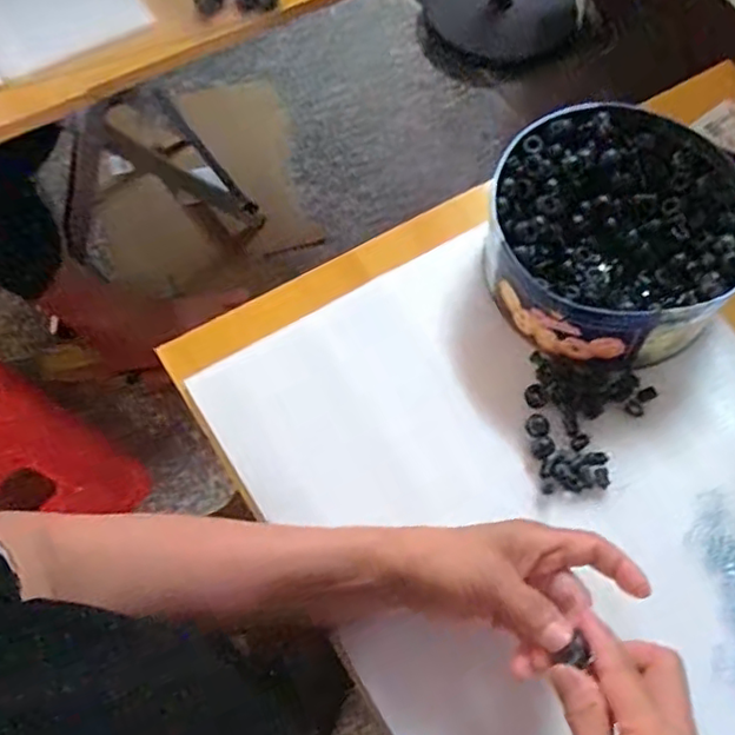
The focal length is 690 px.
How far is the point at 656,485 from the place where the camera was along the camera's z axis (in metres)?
0.453

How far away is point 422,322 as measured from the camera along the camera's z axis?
509mm

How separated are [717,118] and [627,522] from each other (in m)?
0.423

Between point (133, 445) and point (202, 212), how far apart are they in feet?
1.440

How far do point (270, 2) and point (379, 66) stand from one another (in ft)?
2.591

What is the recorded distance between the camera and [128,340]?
1.333m

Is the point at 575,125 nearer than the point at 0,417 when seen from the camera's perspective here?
Yes

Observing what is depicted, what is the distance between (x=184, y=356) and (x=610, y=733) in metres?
0.408

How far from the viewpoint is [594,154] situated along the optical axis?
1.711 feet

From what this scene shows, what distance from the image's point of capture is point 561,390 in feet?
1.592

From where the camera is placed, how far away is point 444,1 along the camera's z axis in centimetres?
155.1

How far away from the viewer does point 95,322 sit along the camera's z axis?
1291 mm

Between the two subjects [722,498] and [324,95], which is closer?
[722,498]

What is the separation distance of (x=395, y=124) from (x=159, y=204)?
481mm

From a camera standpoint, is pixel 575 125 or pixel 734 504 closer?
pixel 734 504

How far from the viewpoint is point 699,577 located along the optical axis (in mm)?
425

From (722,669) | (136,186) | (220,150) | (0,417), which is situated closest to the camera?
(722,669)

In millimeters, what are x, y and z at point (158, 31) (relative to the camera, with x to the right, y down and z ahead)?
(-180, -299, 681)

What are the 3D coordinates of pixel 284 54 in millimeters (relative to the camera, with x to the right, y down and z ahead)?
(-152, -620, 1475)

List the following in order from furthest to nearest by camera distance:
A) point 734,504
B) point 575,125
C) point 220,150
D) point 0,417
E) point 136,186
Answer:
1. point 220,150
2. point 136,186
3. point 0,417
4. point 575,125
5. point 734,504

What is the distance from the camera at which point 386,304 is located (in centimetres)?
51.1

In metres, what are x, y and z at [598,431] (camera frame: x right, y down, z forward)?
(0.168, 0.047, 0.473)

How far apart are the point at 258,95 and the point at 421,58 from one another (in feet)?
1.111
